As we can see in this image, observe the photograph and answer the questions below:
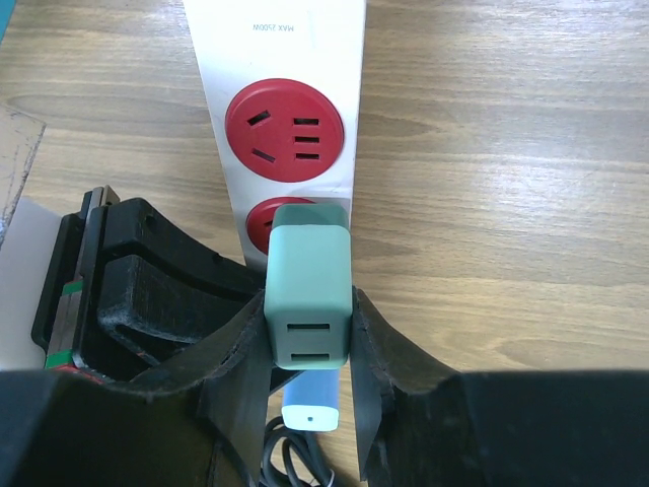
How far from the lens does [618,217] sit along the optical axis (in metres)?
0.196

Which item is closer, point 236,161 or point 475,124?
point 236,161

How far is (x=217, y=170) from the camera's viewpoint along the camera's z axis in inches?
9.42

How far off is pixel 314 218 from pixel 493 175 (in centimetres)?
11.0

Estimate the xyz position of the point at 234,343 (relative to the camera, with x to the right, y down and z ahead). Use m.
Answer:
(-0.022, 0.023, 0.094)

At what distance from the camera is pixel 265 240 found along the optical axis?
0.160 metres

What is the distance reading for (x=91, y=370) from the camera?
0.108m

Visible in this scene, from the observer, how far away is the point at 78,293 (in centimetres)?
11.7

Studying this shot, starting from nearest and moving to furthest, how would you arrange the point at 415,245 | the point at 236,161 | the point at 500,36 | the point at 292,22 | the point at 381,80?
1. the point at 292,22
2. the point at 236,161
3. the point at 500,36
4. the point at 381,80
5. the point at 415,245

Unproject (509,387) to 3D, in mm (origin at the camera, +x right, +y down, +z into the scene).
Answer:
(15, 12, 33)

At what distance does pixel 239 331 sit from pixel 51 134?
237mm

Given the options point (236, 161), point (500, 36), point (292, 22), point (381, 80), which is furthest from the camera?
point (381, 80)

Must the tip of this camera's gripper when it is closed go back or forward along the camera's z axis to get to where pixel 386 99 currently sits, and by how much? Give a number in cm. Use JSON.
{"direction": "forward", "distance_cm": 4.5}

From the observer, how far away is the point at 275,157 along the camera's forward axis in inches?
5.33

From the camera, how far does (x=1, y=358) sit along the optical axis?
0.102 metres

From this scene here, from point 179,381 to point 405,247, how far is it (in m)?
0.181

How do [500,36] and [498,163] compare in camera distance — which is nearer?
[500,36]

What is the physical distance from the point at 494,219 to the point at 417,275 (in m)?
0.056

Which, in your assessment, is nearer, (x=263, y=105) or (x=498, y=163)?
(x=263, y=105)

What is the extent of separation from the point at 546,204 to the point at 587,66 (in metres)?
0.065

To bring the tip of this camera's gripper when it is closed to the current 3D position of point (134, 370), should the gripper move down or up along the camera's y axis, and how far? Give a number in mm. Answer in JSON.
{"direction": "down", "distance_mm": 19}

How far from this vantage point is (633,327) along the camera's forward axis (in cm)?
22.6

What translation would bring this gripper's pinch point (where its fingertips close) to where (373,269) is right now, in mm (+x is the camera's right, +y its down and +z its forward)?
(35, -5, 100)

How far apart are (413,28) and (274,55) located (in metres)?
0.090

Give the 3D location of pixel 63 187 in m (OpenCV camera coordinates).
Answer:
(-0.184, -0.042, 0.278)

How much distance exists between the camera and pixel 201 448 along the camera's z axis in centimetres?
6.2

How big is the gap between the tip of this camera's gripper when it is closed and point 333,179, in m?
0.044
